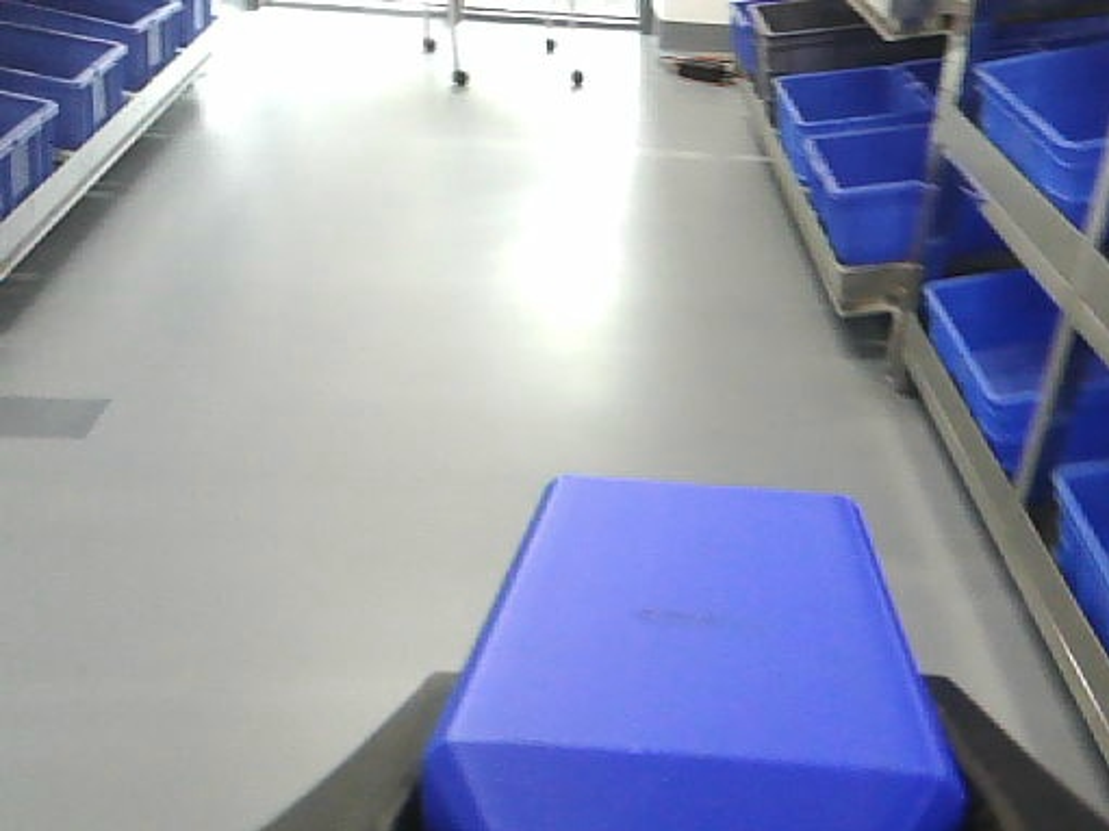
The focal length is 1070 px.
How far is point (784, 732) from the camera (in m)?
0.10
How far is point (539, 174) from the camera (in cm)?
319.5
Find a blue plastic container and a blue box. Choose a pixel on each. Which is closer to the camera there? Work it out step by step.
Blue plastic container: at (691, 769), depth ~ 9.2 cm
Blue box: at (142, 37), depth ~ 283.2 cm
Depths: 9.2 < 283.2
Closer: blue plastic container
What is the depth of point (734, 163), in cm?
337.2
